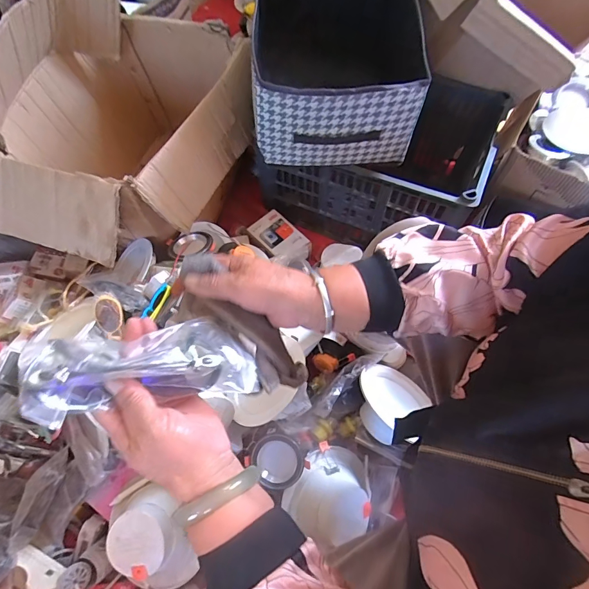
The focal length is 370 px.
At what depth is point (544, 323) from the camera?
274 mm

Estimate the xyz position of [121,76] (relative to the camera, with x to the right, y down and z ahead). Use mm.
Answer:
(-462, -582, 971)

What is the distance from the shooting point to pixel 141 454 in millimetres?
266

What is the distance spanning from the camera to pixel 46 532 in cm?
65.4

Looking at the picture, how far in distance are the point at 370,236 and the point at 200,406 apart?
29.04 inches

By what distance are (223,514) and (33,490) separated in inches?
20.00

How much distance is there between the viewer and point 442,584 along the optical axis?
0.240m

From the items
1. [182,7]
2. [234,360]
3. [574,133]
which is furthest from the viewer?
[182,7]

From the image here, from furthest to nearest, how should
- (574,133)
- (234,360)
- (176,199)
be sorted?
(574,133), (176,199), (234,360)

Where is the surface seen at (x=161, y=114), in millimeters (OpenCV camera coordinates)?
(-402, -545, 1101)

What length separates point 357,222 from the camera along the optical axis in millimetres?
915

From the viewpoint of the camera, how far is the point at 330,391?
71.8 centimetres

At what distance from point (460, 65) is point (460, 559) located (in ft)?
3.017

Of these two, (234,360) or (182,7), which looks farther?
(182,7)

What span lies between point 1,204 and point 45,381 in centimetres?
63.4

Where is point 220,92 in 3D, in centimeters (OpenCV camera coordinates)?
(-15.3, -41.7, 75.4)

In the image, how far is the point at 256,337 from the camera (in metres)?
0.353

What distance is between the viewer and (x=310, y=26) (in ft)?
3.005

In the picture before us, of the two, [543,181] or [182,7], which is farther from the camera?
[182,7]

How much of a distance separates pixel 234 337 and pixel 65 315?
0.569 m

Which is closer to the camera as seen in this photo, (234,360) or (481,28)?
(234,360)

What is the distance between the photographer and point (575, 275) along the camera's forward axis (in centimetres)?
25.6

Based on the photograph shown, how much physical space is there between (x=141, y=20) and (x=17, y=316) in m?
0.746
